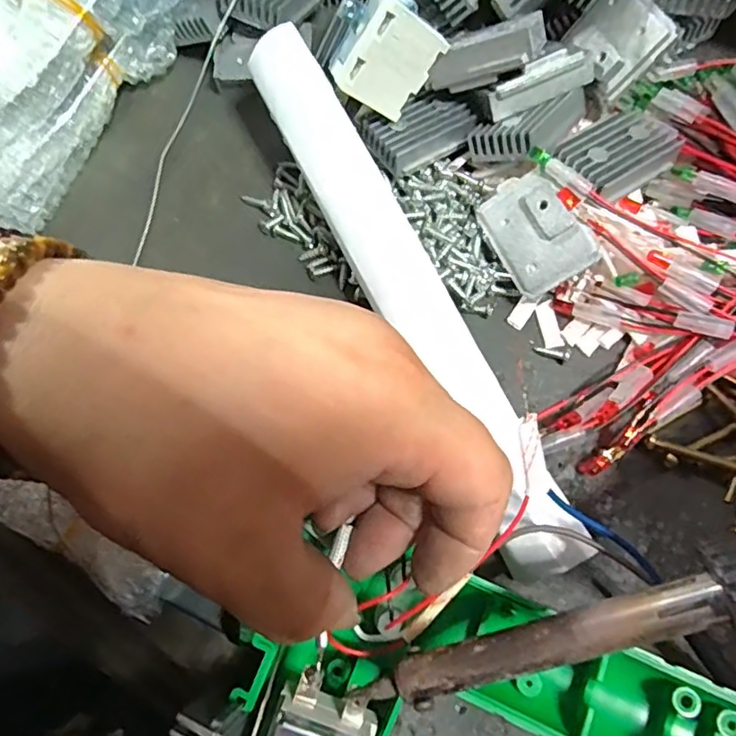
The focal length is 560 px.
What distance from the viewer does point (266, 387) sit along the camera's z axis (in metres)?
0.112

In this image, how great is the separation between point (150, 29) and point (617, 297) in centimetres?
23.8

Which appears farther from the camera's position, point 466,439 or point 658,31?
point 658,31

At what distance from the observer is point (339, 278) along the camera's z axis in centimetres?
23.6

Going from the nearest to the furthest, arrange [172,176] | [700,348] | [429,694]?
[429,694] → [700,348] → [172,176]

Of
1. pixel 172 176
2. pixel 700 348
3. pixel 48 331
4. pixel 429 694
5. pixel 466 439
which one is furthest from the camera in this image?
pixel 172 176

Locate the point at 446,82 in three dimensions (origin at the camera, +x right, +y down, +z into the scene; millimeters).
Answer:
(32, -116, 227)

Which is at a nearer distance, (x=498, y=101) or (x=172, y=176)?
(x=498, y=101)

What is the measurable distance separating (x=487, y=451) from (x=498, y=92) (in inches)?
6.29

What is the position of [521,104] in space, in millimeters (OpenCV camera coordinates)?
(63, -107, 228)

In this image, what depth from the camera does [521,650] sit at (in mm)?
144

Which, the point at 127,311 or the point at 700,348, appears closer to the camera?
the point at 127,311

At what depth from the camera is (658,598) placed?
0.136 metres

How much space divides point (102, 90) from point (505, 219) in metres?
0.189

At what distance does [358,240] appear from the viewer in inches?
8.38

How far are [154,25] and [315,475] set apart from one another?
244 millimetres

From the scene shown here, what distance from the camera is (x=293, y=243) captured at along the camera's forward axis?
0.800 ft

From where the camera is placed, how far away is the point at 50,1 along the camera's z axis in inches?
8.94

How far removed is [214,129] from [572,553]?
0.237 meters

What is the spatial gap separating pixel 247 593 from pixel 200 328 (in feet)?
0.190

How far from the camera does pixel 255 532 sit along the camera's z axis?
0.383 ft

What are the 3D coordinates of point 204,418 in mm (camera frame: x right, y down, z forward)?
(-32, 10, 109)

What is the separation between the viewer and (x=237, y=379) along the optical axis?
112 millimetres
